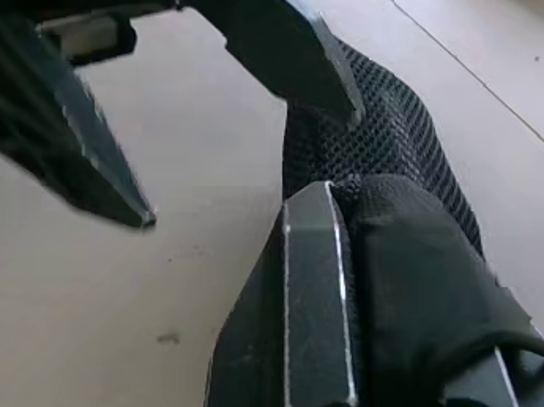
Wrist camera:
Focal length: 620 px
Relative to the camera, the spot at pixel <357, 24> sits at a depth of 357 mm.
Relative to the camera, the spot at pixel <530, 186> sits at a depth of 287 mm.
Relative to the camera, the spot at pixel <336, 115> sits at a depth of 173 mm.
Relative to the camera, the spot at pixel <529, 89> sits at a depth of 325 mm.
